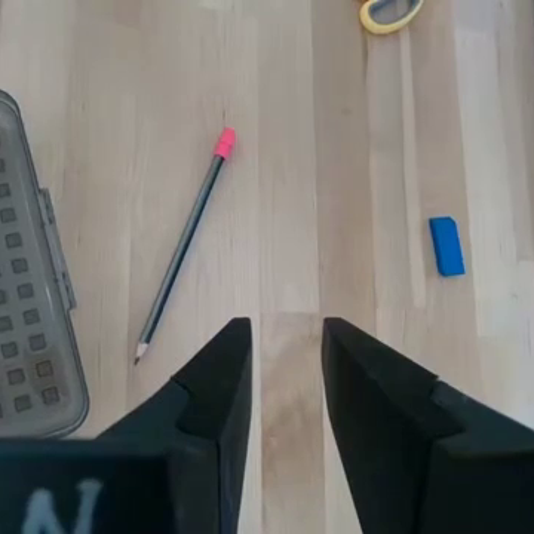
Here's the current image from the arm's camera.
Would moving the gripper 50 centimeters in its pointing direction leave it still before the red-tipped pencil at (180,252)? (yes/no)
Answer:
No.
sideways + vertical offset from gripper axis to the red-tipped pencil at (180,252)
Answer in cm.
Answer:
Go 4.7 centimeters to the left and 5.5 centimeters down.
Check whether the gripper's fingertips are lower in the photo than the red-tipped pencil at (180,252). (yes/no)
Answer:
Yes.
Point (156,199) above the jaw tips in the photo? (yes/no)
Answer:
Yes.
